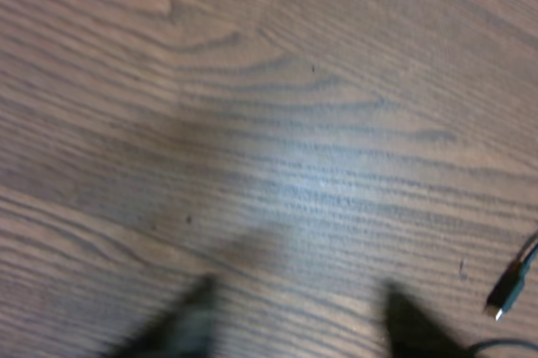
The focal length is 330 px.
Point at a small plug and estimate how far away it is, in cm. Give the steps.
Pixel: (505, 292)
Endpoints: (490, 316), (523, 266)
Span in pixels = √((523 - 490)² + (316 - 266)²) = 60 px
Actual span ≈ 3.9 cm
Distance = focal length × actual span / span in pixels = 330 × 3.9 / 60 = 21.4 cm
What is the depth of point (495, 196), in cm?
21.8
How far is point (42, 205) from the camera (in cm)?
16.3
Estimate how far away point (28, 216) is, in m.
0.16
